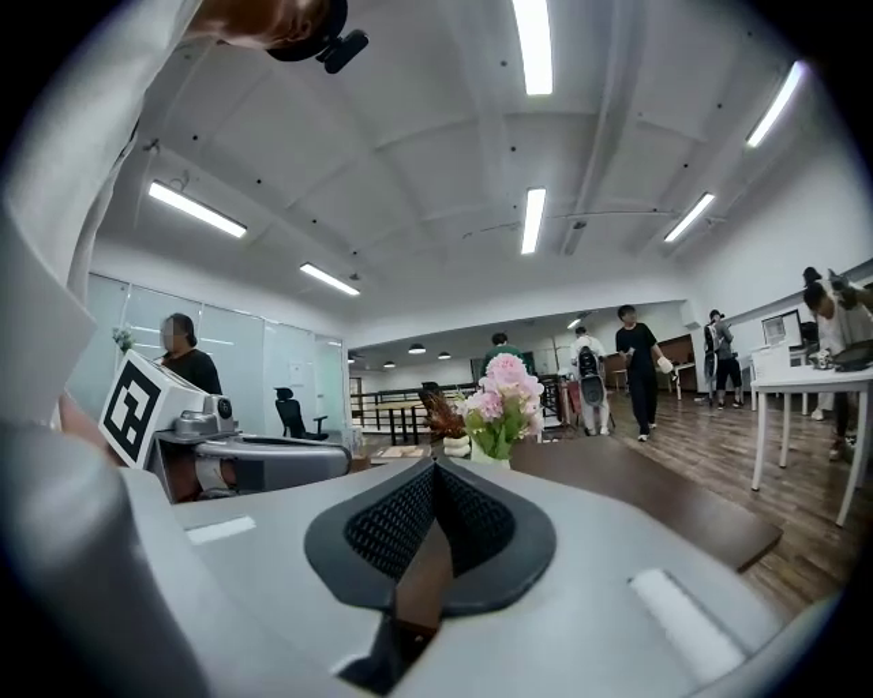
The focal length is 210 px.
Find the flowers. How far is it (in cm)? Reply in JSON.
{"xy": [501, 390], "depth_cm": 27.5}
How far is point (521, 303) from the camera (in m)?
3.727
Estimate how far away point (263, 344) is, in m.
2.854
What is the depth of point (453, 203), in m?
2.733
